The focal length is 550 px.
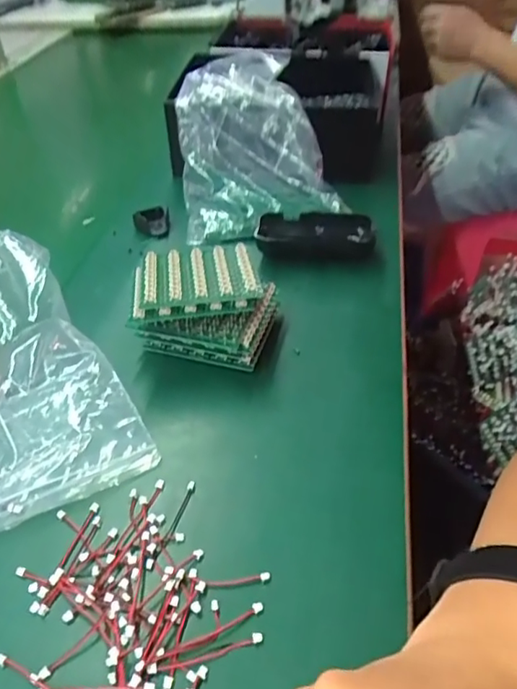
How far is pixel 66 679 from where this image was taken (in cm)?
26.6

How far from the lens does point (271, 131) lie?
0.590 meters

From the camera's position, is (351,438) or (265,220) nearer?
(351,438)

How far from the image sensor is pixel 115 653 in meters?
0.272

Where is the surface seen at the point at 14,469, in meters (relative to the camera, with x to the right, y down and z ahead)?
(-0.157, 0.080, 0.355)

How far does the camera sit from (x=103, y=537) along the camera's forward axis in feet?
1.054

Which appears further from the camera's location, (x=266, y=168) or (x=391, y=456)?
(x=266, y=168)

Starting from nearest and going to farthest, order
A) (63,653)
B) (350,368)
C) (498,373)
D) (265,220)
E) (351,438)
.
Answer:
1. (63,653)
2. (351,438)
3. (350,368)
4. (265,220)
5. (498,373)

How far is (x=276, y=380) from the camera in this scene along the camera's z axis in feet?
1.346

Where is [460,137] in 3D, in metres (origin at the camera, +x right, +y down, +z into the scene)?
(0.409, -0.420, 1.119)

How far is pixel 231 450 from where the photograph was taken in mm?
365

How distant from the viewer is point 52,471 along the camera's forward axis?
1.173ft

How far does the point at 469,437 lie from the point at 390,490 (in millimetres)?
534

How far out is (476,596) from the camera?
8.63 inches

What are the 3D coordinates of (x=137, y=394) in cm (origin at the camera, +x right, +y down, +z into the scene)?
(-8.9, 3.7, 40.7)

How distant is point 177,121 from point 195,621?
1.632 feet

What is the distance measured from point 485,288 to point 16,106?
0.953 metres

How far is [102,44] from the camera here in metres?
1.538

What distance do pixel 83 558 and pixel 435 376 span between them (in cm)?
69.1

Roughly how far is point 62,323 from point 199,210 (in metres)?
0.206

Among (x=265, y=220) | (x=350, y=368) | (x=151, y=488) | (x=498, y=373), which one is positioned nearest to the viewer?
(x=151, y=488)
